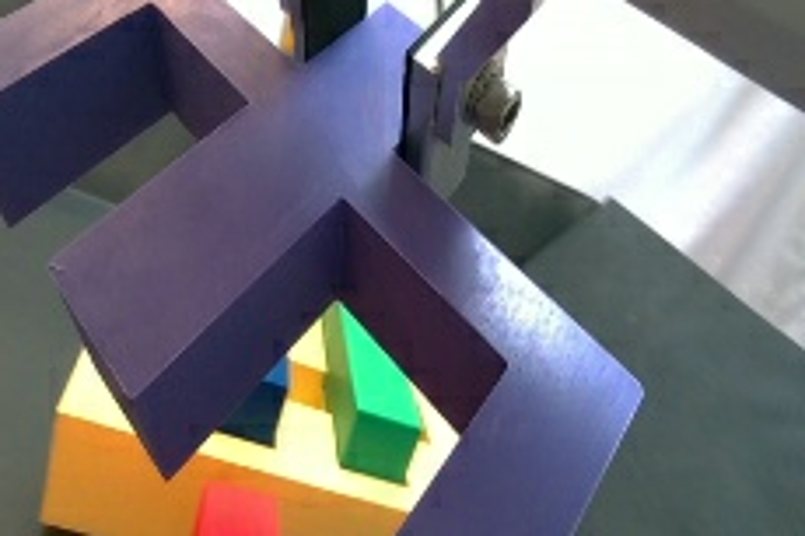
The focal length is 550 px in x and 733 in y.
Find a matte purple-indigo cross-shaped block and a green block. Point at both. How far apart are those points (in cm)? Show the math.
Matte purple-indigo cross-shaped block: at (292, 197), depth ≈ 15.7 cm
Green block: at (376, 418), depth ≈ 27.4 cm
Offset in the image plane ≈ 8.0 cm
Depth offset = 27.4 - 15.7 = 11.7 cm
Total distance = √(offset in the image plane² + depth offset²) = √(8.0² + 11.7²) = 14.2 cm
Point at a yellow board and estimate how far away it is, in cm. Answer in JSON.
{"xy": [337, 523], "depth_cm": 27.2}
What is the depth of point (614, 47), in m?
0.615
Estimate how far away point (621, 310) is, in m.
0.472
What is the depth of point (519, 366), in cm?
13.7
